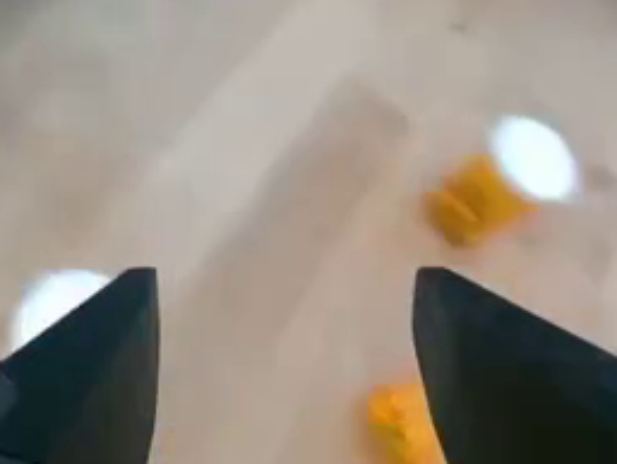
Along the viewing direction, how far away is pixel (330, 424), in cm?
35.2 cm
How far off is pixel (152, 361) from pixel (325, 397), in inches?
10.5 in
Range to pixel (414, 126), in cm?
45.1 cm
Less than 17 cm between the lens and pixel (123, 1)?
No
